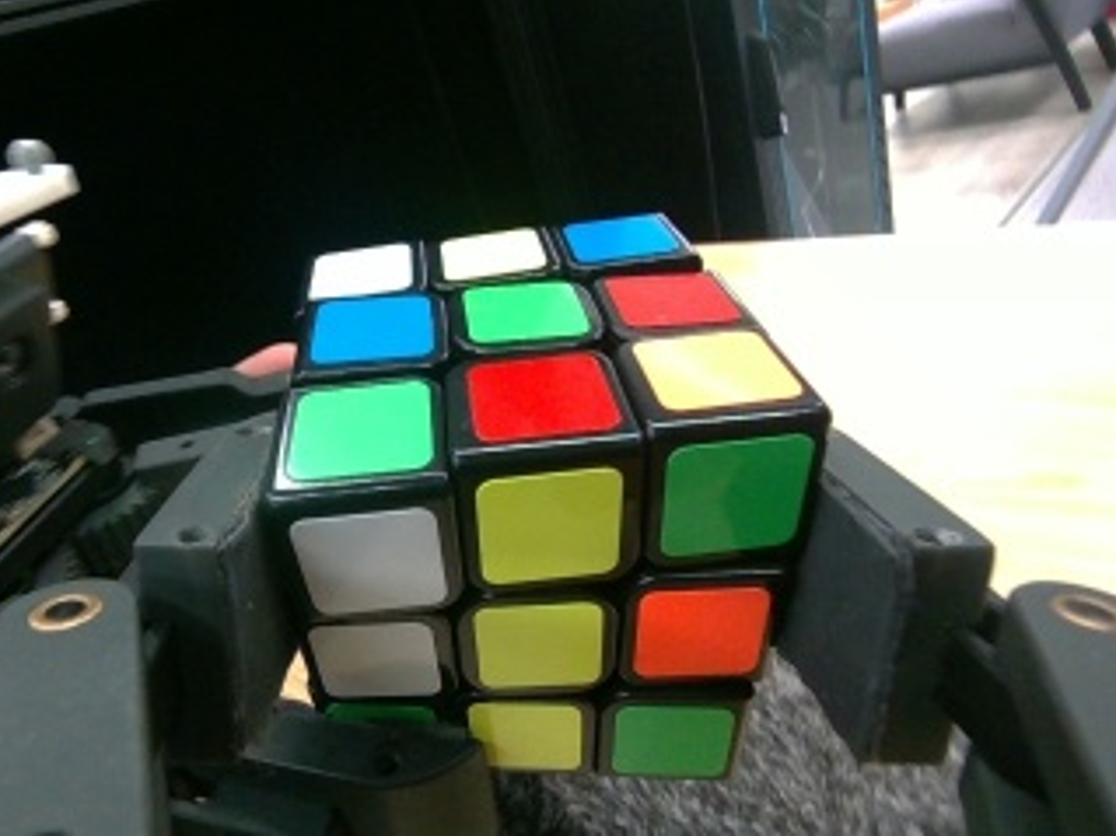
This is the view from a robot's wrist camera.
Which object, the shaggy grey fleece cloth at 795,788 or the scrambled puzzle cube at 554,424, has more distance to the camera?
Probably the shaggy grey fleece cloth.
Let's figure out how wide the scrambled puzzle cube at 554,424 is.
Around 5.7cm across.
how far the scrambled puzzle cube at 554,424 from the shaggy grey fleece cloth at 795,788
I'd say 16.1cm.
